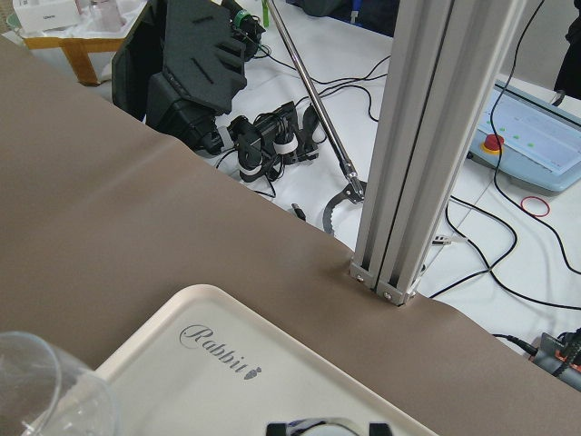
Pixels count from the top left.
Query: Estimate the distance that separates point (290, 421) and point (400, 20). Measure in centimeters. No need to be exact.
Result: The distance is about 32 cm.
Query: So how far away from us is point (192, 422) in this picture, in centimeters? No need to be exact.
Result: I'd estimate 35 cm.
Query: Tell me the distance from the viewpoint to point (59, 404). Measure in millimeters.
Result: 180 mm from the camera.
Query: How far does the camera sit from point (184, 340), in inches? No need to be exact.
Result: It's roughly 16 in from the lens.
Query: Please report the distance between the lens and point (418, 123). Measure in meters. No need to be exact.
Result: The depth is 0.29 m.
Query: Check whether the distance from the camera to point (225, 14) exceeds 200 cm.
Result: nope
